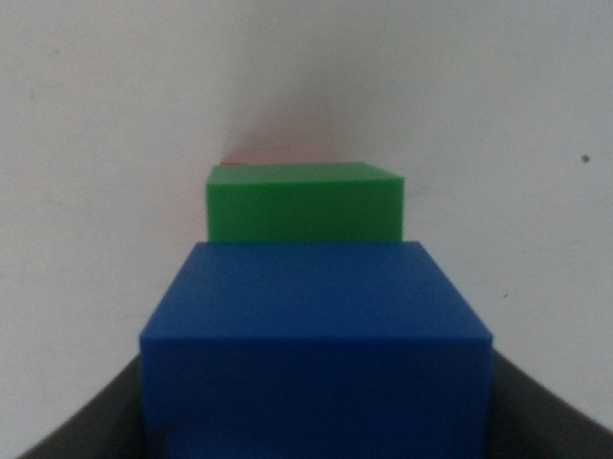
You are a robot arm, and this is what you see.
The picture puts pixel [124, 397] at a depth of 0.091 metres.
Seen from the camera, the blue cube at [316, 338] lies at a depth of 0.100 metres.
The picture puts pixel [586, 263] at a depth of 0.266 metres.
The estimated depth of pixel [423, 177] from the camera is 0.251 metres.
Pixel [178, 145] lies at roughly 0.236 metres from the camera.
